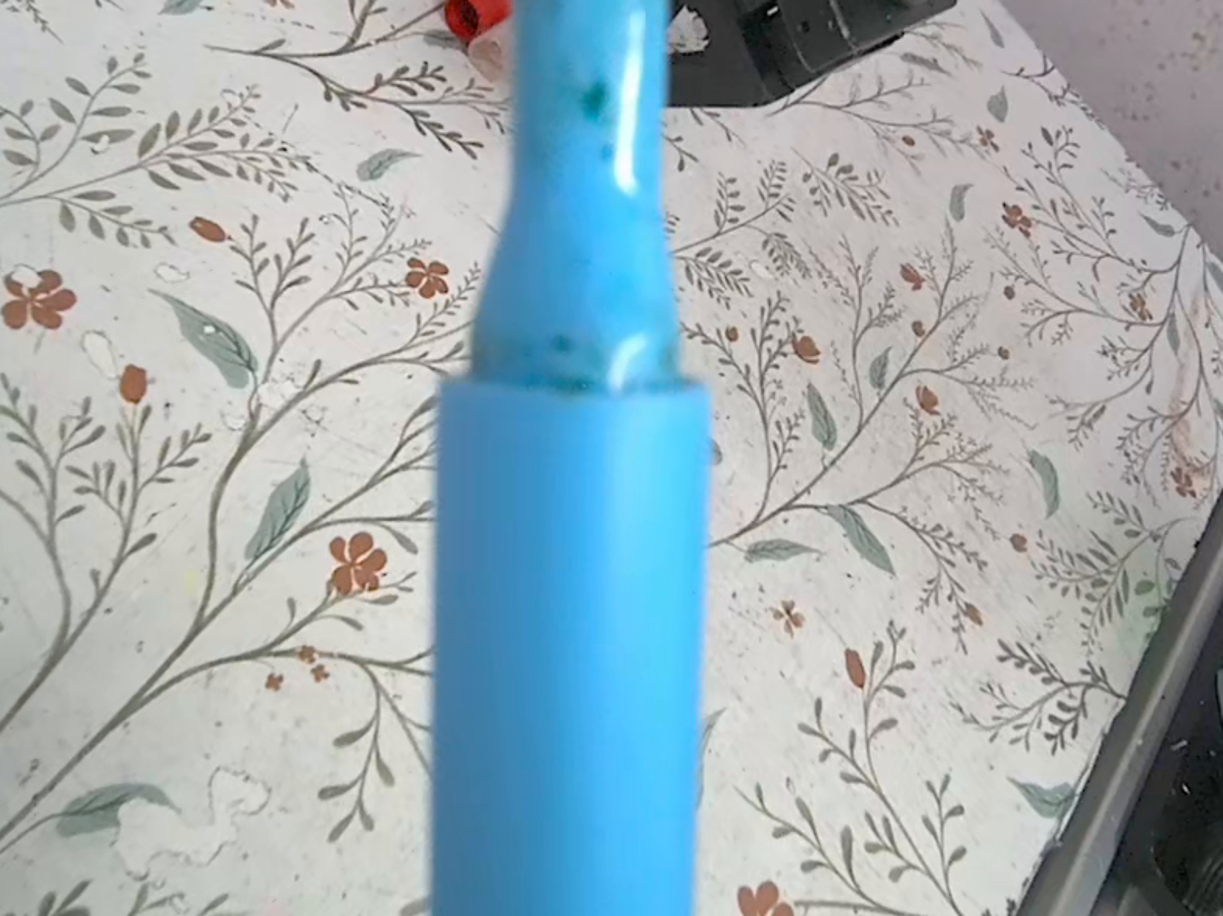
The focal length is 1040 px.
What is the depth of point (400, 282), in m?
0.304
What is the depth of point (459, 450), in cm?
5.5
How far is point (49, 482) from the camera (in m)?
0.233
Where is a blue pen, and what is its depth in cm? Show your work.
Pixel: (574, 419)
Endpoints: (435, 581), (703, 587)
Apparent size = √((703 - 435)² + (587 - 581)²) = 268 px
Real size ≈ 1.4 cm
Distance from the camera = focal length × real size / apparent size = 1040 × 1.4 / 268 = 5.4 cm
